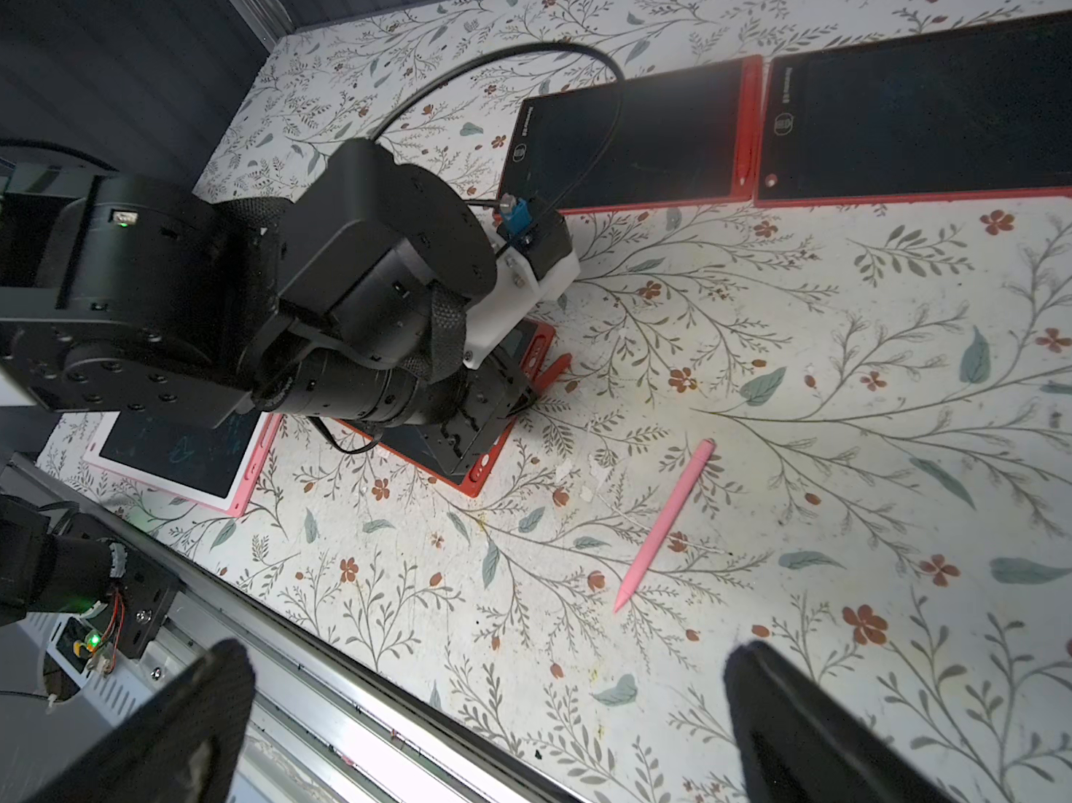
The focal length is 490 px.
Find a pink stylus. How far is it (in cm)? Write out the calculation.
Position in the image: (686, 484)
Endpoints: (615, 611), (710, 439)
Size in pixels = sqrt((710 - 615)^2 + (611 - 439)^2) = 196 px
Actual size ≈ 12.1 cm
Depth = focal length * actual size / size in pixels = 490 * 12.1 / 196 = 30.2 cm
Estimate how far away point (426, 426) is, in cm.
29.1
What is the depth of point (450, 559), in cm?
36.2
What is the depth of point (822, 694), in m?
0.08
